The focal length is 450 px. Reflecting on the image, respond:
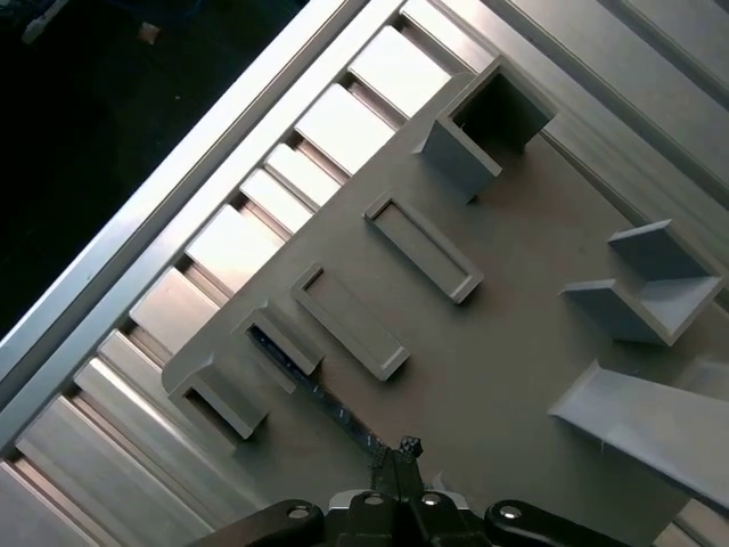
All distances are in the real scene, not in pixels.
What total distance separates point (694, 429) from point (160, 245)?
22.0 cm

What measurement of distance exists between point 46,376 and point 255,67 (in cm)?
17.6

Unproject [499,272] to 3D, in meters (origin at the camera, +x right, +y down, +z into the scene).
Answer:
(0.063, -0.003, 0.210)

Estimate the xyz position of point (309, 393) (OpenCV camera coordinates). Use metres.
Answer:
(-0.024, 0.052, 0.205)

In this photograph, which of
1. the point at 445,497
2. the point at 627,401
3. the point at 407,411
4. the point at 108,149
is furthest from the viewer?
the point at 108,149

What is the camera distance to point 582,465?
207mm

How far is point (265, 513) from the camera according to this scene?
10.7cm

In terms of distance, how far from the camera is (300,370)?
185 millimetres

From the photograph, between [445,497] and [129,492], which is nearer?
[445,497]

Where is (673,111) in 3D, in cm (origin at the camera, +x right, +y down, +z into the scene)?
(15.4, -8.3, 22.1)

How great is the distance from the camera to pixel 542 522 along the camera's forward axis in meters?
0.104

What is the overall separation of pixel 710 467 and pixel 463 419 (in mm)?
99

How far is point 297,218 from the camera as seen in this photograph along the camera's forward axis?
215mm

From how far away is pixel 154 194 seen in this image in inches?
8.38

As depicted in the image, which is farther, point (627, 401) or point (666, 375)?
point (666, 375)

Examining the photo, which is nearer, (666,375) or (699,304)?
(699,304)

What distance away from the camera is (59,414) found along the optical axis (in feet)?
0.681

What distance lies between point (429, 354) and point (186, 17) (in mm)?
1160

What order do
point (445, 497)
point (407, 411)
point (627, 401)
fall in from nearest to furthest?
1. point (445, 497)
2. point (627, 401)
3. point (407, 411)

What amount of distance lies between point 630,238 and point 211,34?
112.7 cm

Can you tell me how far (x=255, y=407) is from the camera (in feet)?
0.663

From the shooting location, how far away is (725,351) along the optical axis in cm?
21.1

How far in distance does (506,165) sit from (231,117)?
13.3 cm
